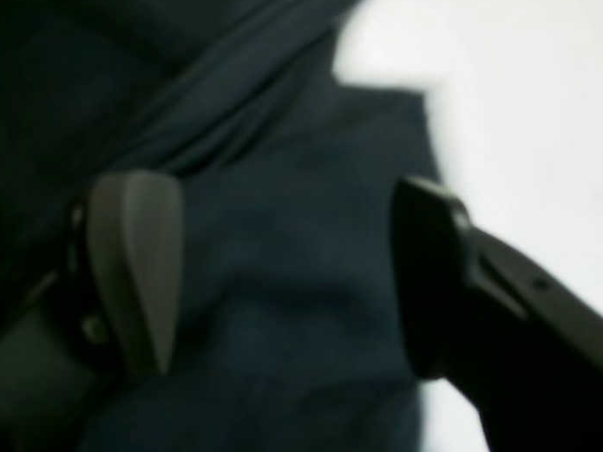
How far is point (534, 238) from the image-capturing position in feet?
0.827

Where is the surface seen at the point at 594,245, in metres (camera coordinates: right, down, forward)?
(0.157, 0.011, 0.260)

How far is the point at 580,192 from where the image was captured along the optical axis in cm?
26.8

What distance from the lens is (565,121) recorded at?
0.918 ft

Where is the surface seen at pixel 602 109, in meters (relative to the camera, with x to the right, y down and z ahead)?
(0.177, -0.068, 0.288)

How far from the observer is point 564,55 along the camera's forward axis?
29.4 centimetres

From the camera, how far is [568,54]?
11.61 inches

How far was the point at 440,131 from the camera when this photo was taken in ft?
0.838

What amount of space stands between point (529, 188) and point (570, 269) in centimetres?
4.7

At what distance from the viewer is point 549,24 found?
299 mm

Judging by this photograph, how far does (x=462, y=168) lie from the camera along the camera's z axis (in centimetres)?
25.3

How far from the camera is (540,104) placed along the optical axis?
28.0 cm

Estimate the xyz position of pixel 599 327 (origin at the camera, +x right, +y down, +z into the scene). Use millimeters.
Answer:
(42, 14, 68)
